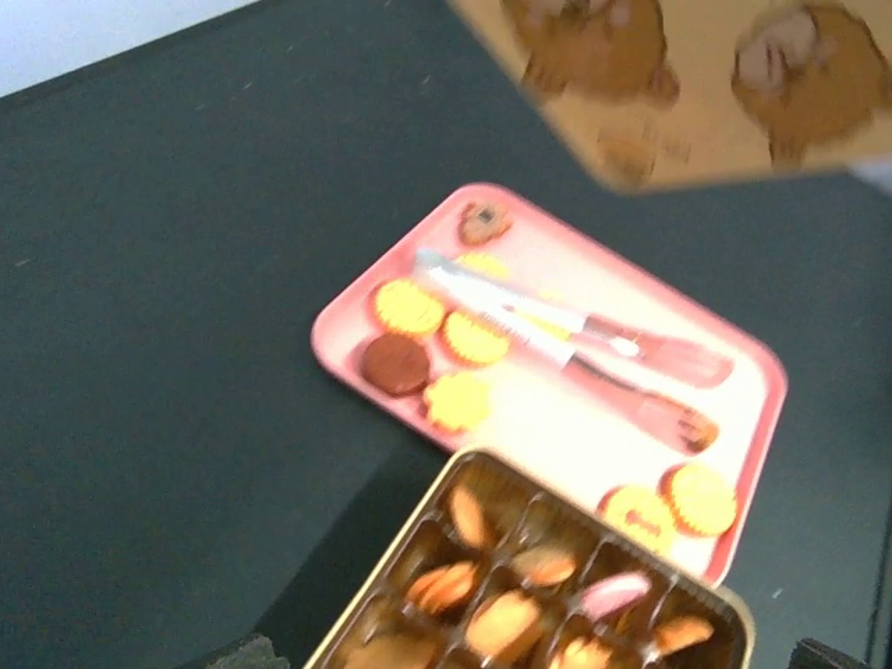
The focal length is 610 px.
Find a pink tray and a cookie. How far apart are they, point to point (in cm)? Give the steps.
Pink tray: pixel (554, 431), depth ≈ 40.3 cm
Cookie: pixel (397, 363), depth ≈ 38.6 cm
Difference across the image ≈ 11.0 cm
Depth difference = 40.3 − 38.6 = 1.7 cm
Distance = √(difference across the image² + depth difference²) = √(11.0² + 1.7²) = 11.1 cm
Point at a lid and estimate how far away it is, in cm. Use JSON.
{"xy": [693, 91], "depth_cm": 22.6}
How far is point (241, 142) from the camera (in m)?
0.48
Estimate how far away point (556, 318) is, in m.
0.44
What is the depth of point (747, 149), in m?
0.23
